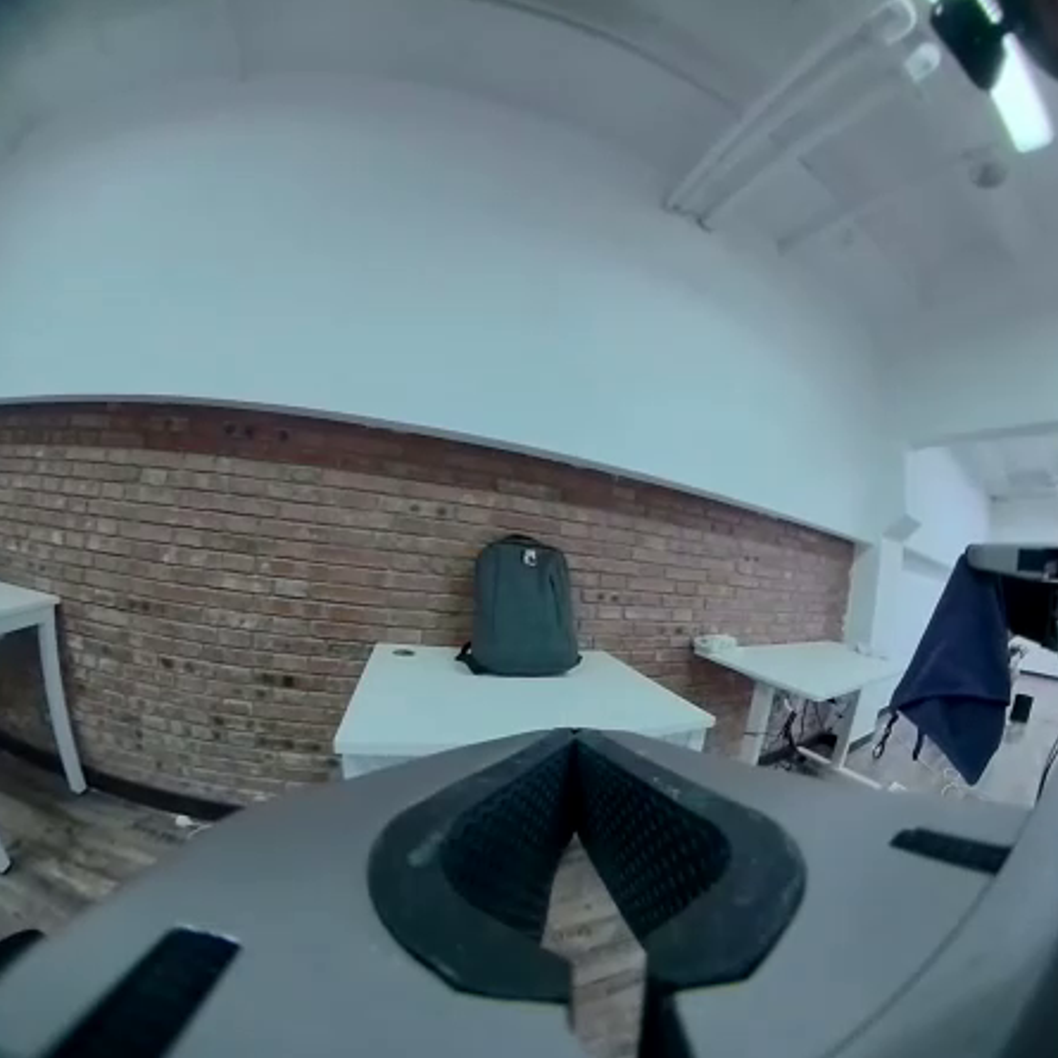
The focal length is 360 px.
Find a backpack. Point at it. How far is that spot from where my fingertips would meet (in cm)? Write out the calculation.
Where the fingertips would meet: at (586, 722), depth ≈ 11.0 cm
Backpack: at (524, 607), depth ≈ 95.7 cm
Forward = object depth - fingertip depth = 95.7 - 11.0 = 84.7 cm
Right of the fingertips ≈ -11.0 cm
Down from the fingertips ≈ 7.8 cm
Straight-line distance = √(forward² + right² + down²) = √(84.7² + (-11.0)² + 7.8²) = 85.8 cm
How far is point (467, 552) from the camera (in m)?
1.13
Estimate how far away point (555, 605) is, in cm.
100.0
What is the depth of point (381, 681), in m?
0.76
